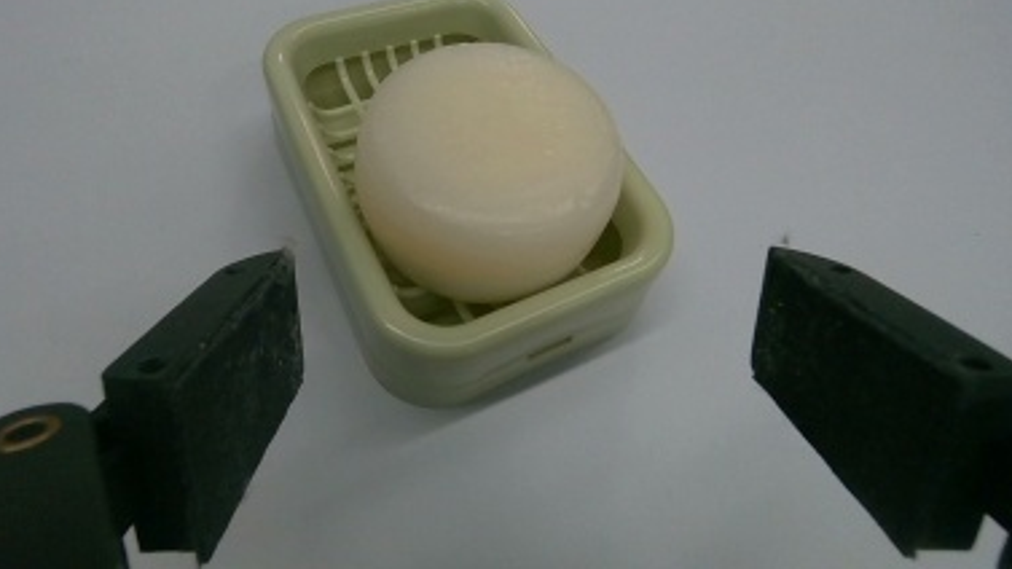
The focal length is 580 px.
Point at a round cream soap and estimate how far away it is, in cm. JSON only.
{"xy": [489, 167], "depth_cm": 13.6}
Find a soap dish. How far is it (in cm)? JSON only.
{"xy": [436, 369], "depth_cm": 13.7}
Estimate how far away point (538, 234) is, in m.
0.134
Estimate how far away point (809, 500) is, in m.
0.151
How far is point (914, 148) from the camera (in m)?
0.224
